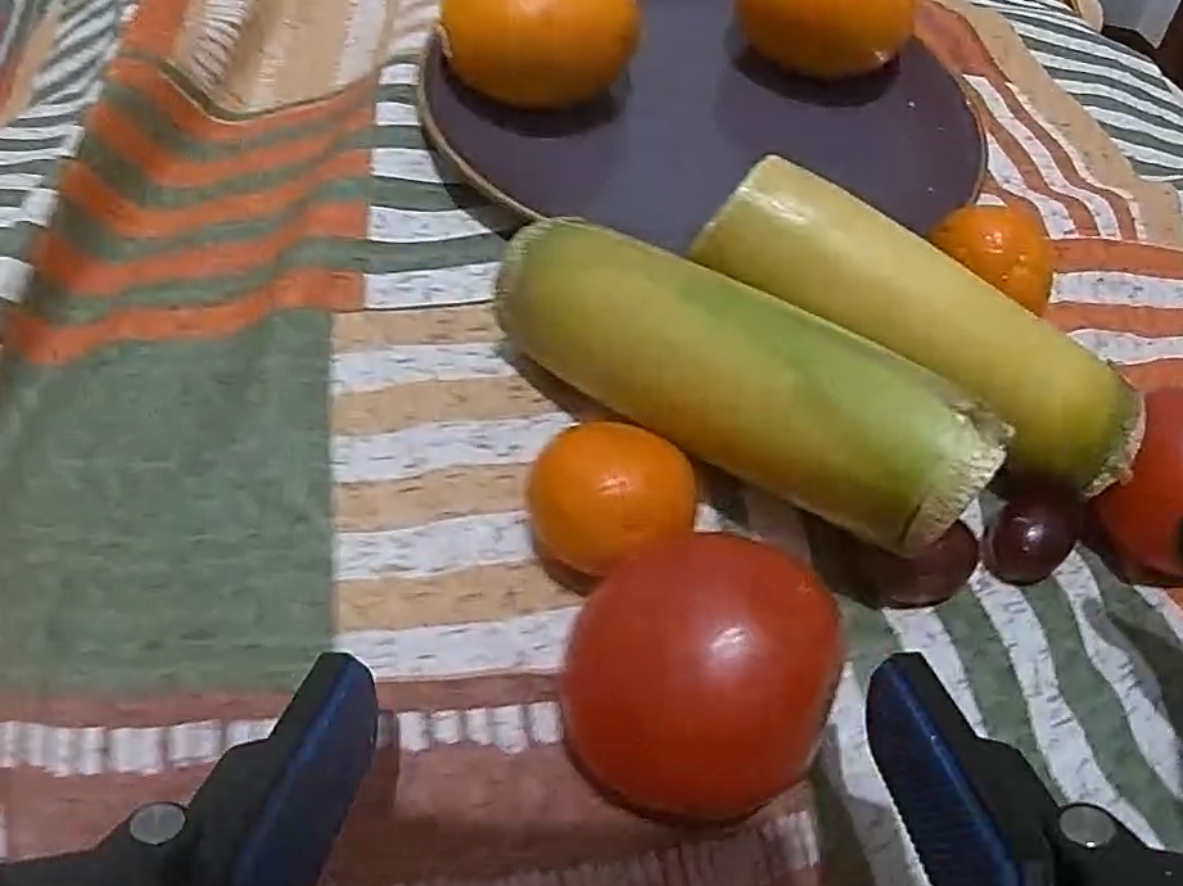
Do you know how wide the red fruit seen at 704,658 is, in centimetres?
4.3 cm
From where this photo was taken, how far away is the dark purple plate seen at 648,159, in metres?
0.238 m
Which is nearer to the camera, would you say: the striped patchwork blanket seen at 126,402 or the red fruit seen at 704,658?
The red fruit
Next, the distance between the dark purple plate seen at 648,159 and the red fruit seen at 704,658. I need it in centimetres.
17.5 cm
